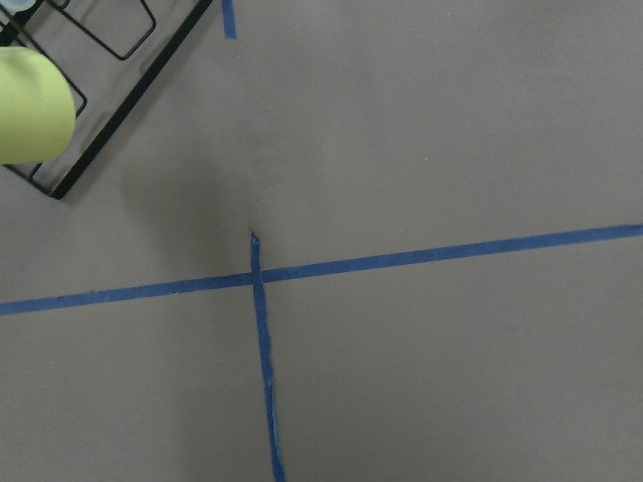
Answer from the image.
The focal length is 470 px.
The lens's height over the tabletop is 376 millimetres.
